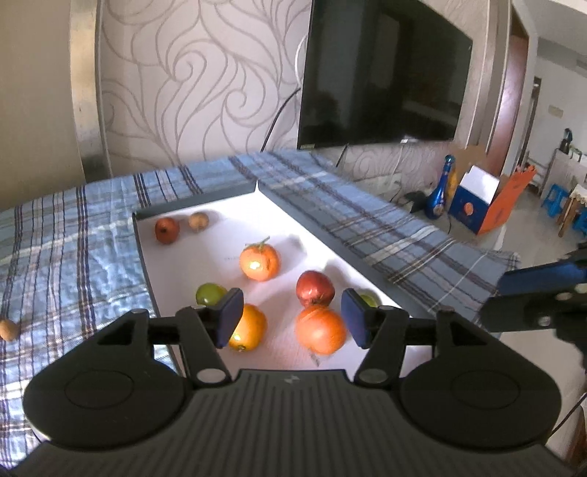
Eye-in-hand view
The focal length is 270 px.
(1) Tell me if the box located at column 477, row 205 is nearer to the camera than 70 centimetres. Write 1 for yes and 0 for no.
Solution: 0
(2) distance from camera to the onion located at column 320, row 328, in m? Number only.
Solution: 0.188
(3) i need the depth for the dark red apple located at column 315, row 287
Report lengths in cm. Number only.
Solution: 22.4
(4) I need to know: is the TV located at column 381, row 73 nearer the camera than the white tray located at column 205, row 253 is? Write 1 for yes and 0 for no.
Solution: 0
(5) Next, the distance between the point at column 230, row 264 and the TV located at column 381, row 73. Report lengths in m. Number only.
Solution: 0.716
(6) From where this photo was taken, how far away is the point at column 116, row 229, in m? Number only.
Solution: 0.321
